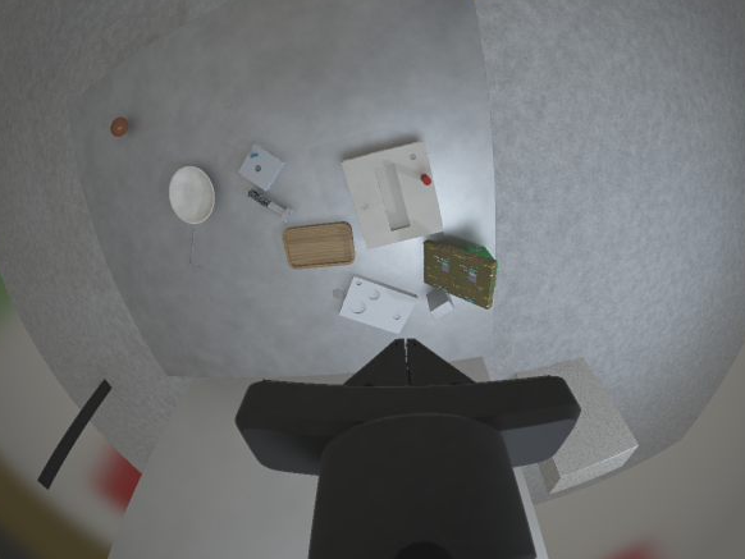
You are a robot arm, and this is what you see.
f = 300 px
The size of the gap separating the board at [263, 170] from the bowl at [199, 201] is 2.3 inches.
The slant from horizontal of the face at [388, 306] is 1°.
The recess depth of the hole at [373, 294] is 0.2 inches.
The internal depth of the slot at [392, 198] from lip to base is 0.4 inches.
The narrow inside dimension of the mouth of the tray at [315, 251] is 2.7 inches.
